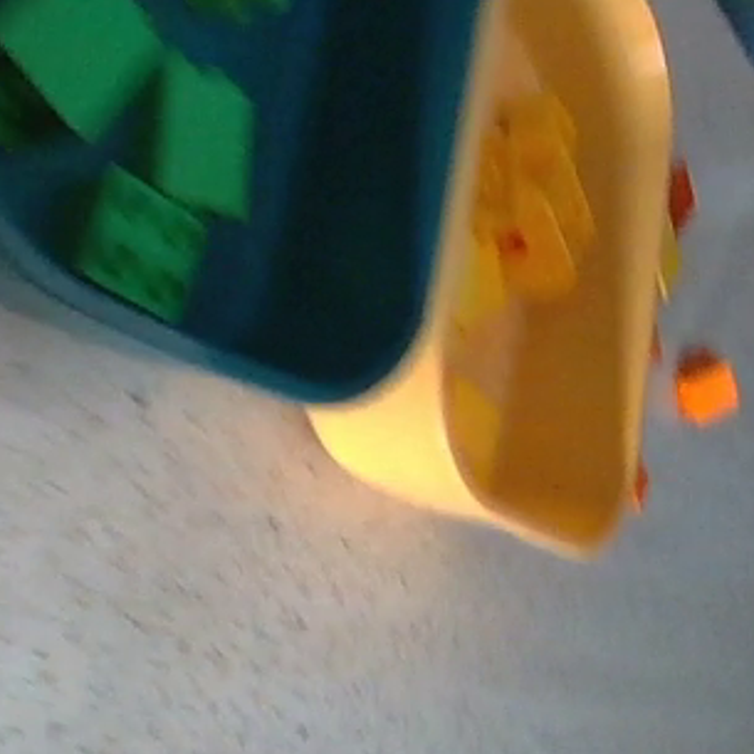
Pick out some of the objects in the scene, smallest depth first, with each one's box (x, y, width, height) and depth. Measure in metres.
green block: [74, 166, 134, 155], 0.256 m
green block: [151, 54, 104, 166], 0.279 m
yellow block: [452, 237, 55, 97], 0.395 m
yellow block: [499, 178, 79, 124], 0.403 m
yellow block: [447, 376, 55, 109], 0.409 m
yellow block: [658, 218, 24, 84], 0.521 m
orange cube: [675, 349, 67, 79], 0.597 m

